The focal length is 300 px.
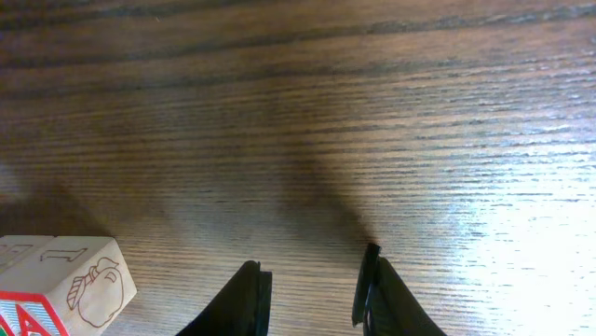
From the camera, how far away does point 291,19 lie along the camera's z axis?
77mm

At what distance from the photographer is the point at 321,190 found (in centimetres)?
9.5

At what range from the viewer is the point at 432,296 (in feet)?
0.337

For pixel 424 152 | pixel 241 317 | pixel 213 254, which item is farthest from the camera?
pixel 213 254

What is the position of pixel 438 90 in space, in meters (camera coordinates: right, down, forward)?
(0.037, -0.020, 0.077)

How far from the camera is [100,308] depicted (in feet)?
0.363

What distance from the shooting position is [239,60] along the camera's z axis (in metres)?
0.084

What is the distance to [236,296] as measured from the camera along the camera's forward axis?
0.068 metres

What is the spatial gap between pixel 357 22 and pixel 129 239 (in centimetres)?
11.5

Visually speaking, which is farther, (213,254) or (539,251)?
(213,254)

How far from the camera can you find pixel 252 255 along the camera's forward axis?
111mm

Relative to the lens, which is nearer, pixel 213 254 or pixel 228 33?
pixel 228 33

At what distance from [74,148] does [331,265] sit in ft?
0.332

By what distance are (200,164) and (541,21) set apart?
98mm

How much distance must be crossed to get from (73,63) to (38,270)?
7.3cm

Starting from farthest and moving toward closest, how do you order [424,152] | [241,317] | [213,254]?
[213,254], [424,152], [241,317]

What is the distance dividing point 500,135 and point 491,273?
0.045 metres

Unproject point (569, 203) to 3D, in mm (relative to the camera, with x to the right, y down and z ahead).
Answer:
(75, 10, 82)

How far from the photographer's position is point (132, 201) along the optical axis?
4.44 inches

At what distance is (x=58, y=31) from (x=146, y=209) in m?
0.064

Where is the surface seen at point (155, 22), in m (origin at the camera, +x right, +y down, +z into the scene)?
(-0.039, -0.041, 0.085)

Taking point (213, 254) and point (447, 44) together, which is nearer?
point (447, 44)

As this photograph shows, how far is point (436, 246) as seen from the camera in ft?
0.311
